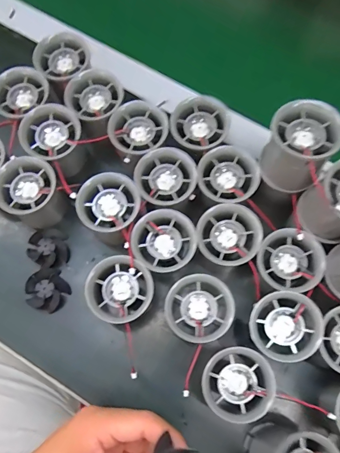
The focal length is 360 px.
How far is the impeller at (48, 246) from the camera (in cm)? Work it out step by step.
Opposite edges: (26, 250), (70, 250)
Physical size ≈ 4.5 cm
Size in the image = 70 - 26 = 44 px
Depth = focal length · physical size / size in the image = 360 · 4.5 / 44 = 36.8 cm
